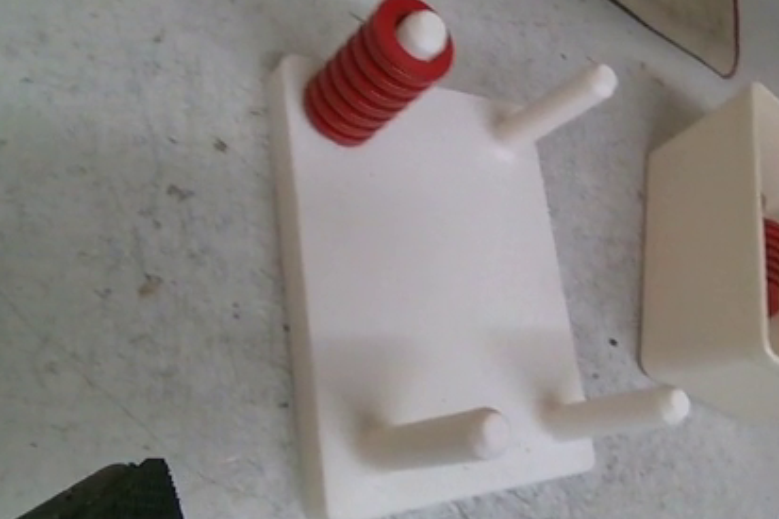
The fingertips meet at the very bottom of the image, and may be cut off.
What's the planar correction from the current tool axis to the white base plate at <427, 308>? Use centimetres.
Shift 2.3 cm left and 6.1 cm down.
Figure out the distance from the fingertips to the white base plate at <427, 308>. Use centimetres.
I estimate 17.0 cm.
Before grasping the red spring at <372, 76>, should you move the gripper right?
No.
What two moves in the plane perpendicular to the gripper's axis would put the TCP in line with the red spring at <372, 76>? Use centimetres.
Go 3.6 cm left and 2.2 cm up.
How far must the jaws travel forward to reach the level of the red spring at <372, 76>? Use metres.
0.155 m more.
